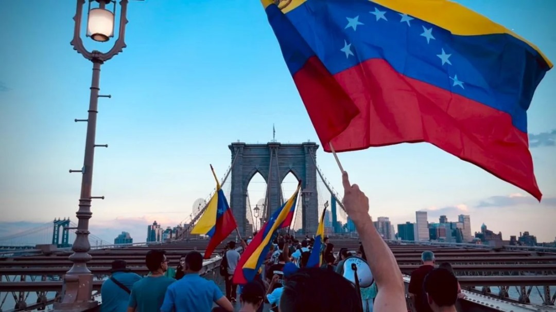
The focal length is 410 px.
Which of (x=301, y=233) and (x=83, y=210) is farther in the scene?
(x=301, y=233)

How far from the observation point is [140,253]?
17312 millimetres

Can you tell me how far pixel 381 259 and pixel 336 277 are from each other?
0.19m

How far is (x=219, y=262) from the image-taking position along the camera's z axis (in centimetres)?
1512

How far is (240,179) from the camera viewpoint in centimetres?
6712

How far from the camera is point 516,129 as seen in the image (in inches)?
132

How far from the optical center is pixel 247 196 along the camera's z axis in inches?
2640

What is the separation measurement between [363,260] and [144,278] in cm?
203

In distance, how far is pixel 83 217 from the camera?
17.7ft

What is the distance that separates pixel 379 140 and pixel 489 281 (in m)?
4.93

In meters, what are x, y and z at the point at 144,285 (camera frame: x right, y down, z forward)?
(-1.23, 1.20, 3.83)

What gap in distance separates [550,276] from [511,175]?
536 centimetres

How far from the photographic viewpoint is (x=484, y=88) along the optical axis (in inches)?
136

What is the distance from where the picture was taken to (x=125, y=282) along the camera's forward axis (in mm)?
4465

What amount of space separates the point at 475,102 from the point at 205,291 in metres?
2.83

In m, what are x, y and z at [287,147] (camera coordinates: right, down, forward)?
(1.52, -1.39, 69.75)

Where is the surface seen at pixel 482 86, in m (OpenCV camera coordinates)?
(1.71, -0.58, 3.46)

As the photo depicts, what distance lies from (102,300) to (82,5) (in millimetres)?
4279

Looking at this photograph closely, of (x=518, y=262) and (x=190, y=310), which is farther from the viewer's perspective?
(x=518, y=262)

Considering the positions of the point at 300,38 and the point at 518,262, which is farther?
the point at 518,262

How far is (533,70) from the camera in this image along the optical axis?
11.3 ft

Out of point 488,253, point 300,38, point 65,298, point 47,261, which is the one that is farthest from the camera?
point 488,253

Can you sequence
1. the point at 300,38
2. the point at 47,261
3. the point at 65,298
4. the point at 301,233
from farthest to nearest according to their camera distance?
the point at 301,233
the point at 47,261
the point at 65,298
the point at 300,38
